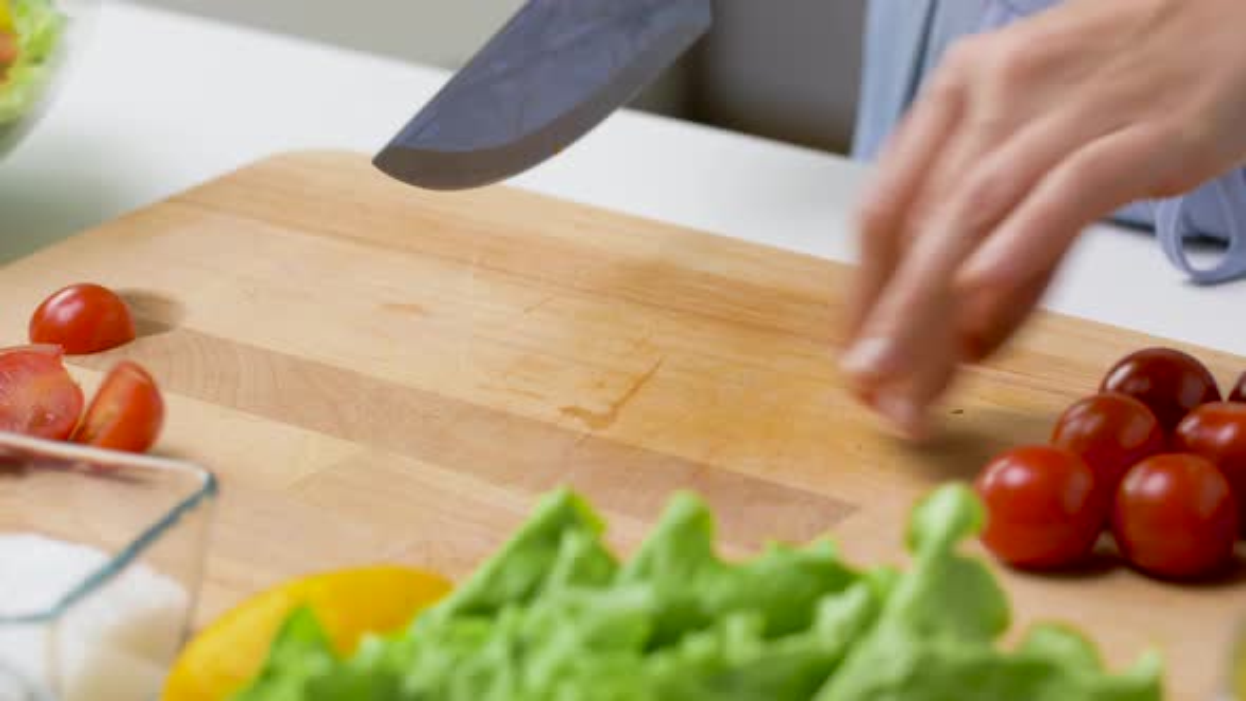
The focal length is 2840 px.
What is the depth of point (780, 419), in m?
0.694
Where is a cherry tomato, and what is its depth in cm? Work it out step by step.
Location: (1040, 507)
Edges: (991, 461), (1086, 554)
Span in the image = √((1086 − 991)² + (554 − 461)²) = 133 px
True span ≈ 2.9 cm
Distance from the camera = focal length × true span / span in the image = 2840 × 2.9 / 133 = 61.9 cm
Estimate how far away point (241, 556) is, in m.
0.618
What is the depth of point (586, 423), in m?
0.687
